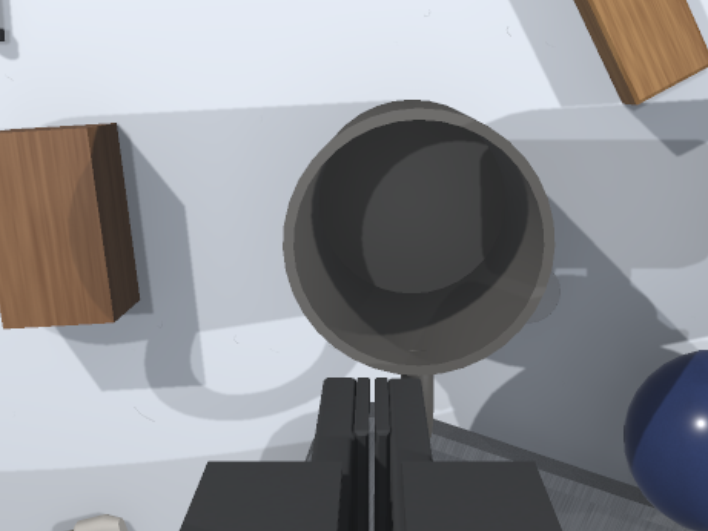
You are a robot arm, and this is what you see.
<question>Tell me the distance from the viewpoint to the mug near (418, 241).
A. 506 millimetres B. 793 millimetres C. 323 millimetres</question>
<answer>C.</answer>
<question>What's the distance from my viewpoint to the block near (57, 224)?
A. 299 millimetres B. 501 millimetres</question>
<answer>A.</answer>
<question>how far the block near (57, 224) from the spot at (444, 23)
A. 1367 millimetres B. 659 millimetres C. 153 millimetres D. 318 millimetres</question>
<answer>C.</answer>
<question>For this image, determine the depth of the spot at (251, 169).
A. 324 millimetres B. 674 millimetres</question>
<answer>A.</answer>
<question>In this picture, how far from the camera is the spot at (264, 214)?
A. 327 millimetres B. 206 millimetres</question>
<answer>A.</answer>
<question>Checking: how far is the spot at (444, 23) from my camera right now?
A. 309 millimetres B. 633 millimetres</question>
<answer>A.</answer>
